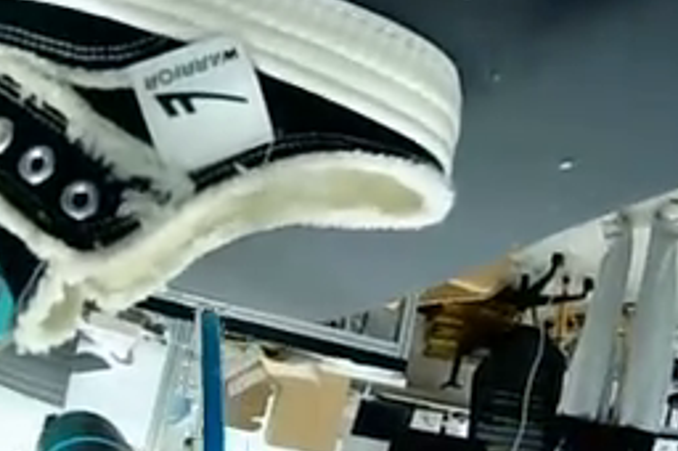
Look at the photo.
How wide must the gripper open to fit around the small printed tag seen at x=202, y=96 in cm? A rough figure will do.
Approx. 3 centimeters
What distance separates the shoe seen at x=136, y=102 from the camera in cm? A rough figure will do.
Approx. 15 centimeters
